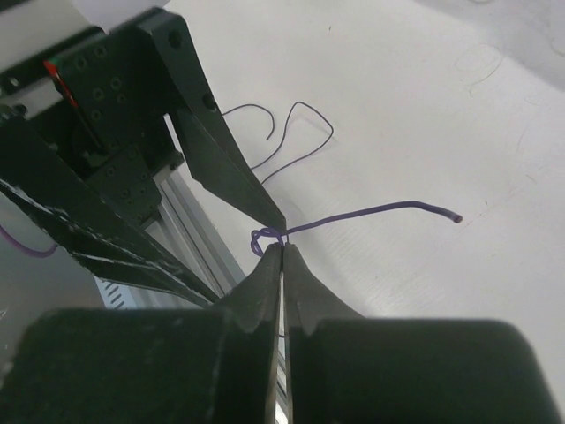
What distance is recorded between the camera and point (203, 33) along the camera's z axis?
1.728 feet

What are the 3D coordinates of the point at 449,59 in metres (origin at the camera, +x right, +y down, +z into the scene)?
(0.182, -0.171, 0.373)

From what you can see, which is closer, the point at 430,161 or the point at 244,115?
the point at 430,161

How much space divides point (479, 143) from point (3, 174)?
0.364 meters

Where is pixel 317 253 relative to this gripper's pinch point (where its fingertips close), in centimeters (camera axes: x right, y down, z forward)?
(3.6, 1.9, 20.0)

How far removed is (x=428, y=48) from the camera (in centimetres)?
38.7

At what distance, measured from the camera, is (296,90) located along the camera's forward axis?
16.90 inches

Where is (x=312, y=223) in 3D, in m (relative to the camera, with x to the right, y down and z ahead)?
(0.030, 0.007, 0.362)

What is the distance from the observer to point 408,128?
36.2cm

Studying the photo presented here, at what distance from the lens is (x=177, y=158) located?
22.0 cm

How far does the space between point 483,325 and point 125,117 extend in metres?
0.180

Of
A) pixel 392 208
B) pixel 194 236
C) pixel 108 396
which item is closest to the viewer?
pixel 108 396

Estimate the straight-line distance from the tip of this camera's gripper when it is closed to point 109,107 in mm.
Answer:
108

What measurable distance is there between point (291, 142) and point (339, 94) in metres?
0.081

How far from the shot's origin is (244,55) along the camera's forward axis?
0.481 m

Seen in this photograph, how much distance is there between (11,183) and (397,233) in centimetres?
29.5

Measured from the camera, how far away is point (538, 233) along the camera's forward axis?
11.47 inches

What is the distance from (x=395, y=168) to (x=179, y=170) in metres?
0.268

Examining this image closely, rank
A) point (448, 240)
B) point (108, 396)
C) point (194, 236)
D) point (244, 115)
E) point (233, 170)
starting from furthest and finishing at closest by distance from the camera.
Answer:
point (244, 115)
point (194, 236)
point (448, 240)
point (233, 170)
point (108, 396)

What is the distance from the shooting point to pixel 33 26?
13.9cm

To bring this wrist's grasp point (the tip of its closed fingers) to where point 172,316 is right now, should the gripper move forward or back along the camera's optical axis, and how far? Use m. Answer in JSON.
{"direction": "back", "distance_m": 0.116}

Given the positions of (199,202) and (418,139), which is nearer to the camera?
(418,139)

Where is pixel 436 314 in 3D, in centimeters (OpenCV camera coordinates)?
(13.2, 8.5, 29.6)

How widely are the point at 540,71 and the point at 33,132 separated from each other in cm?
41.9

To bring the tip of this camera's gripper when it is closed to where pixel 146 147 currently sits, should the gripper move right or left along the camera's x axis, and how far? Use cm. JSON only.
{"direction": "left", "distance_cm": 7.5}

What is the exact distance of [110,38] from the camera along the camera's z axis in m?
0.150

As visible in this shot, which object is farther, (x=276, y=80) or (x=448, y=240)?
(x=276, y=80)
